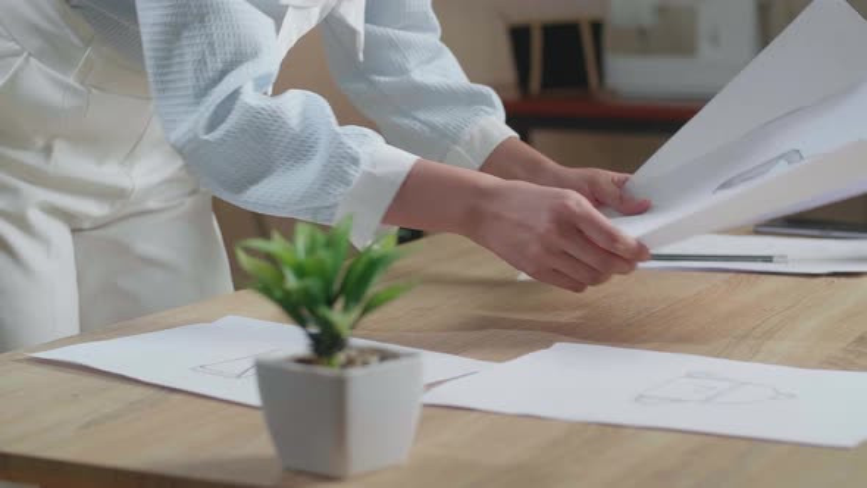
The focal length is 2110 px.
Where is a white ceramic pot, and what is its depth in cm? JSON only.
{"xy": [341, 413], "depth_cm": 101.8}
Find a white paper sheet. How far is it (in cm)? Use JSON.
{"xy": [221, 356], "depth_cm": 126.0}
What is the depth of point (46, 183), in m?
1.55
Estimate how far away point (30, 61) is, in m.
1.49
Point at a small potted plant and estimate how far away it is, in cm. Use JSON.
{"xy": [334, 372], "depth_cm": 101.1}
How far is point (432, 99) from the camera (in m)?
1.66
